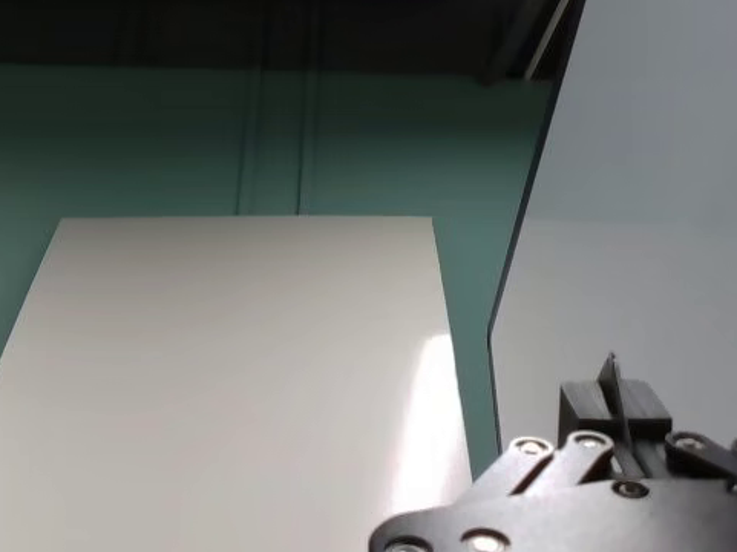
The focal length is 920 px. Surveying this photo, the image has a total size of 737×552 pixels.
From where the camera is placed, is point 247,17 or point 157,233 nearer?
point 157,233

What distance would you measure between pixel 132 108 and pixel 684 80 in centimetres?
192.9

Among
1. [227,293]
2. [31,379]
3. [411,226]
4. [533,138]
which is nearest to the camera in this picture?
[31,379]

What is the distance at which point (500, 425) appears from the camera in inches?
37.57

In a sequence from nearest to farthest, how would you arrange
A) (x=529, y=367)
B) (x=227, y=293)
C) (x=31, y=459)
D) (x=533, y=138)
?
(x=529, y=367), (x=31, y=459), (x=227, y=293), (x=533, y=138)

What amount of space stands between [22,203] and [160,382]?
67.9 cm

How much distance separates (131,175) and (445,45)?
2.826ft

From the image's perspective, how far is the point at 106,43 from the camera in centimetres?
233.0

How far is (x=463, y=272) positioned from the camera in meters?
1.938

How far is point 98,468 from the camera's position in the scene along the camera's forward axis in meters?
1.468

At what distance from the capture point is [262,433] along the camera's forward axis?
1.525m

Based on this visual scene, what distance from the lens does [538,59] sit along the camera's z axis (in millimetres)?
2254

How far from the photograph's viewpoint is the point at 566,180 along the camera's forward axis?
0.685 m

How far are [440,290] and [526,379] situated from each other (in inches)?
38.96

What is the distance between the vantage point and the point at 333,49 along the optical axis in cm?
233.5

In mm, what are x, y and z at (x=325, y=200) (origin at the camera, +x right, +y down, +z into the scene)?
(-95, -168, 2047)

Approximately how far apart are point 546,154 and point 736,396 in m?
0.388

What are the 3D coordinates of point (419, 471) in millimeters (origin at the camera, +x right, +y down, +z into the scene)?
(80, 307, 1467)

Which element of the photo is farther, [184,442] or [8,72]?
[8,72]

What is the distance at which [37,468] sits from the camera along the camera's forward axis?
57.66 inches

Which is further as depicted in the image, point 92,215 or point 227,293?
point 92,215

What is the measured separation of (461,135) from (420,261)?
46.0 cm

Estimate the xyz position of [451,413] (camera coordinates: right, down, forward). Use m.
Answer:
(0.139, 0.230, 1.564)
